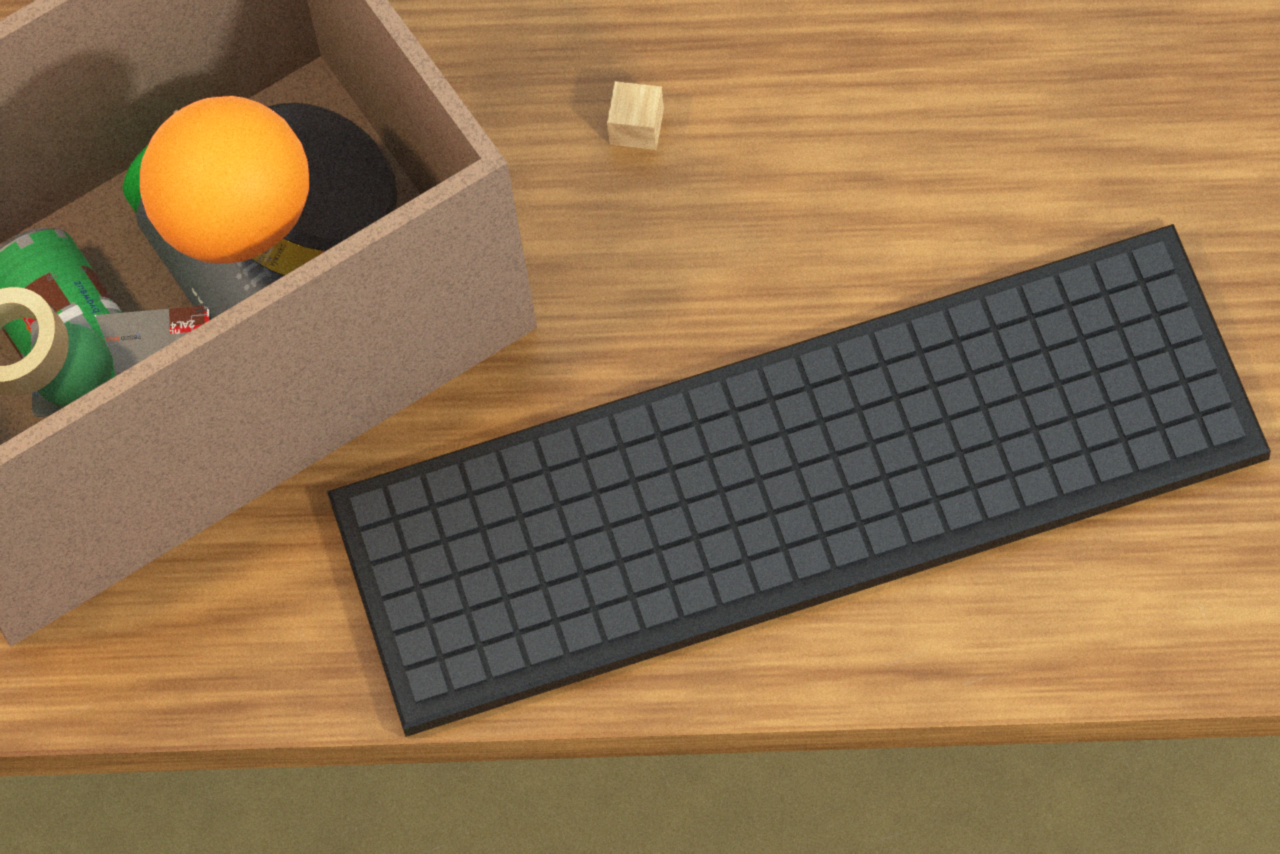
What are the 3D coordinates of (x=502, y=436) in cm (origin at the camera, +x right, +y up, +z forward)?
(-6.6, -0.5, 210.4)

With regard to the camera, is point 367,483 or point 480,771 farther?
point 480,771

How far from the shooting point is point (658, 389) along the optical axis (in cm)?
210.8

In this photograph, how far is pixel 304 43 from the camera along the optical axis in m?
2.192

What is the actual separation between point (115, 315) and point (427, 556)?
19.2 cm

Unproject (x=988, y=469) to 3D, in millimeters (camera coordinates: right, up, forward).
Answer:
(166, -20, 2077)

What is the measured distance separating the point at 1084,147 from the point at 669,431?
0.852 ft

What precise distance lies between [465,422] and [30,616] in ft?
0.756

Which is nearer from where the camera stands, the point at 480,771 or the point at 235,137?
the point at 235,137

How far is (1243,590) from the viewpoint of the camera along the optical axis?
206.1 centimetres

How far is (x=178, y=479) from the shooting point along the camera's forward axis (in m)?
2.049

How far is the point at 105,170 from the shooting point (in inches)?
85.76

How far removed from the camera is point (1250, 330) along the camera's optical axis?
2.118 meters

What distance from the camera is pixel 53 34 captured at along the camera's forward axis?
2.055 metres

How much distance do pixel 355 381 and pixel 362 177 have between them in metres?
0.099

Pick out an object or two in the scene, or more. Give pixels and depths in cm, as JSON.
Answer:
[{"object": "block", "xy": [635, 115], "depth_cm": 216.2}]

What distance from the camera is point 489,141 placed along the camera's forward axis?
1.993 m

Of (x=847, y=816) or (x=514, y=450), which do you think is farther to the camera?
(x=847, y=816)
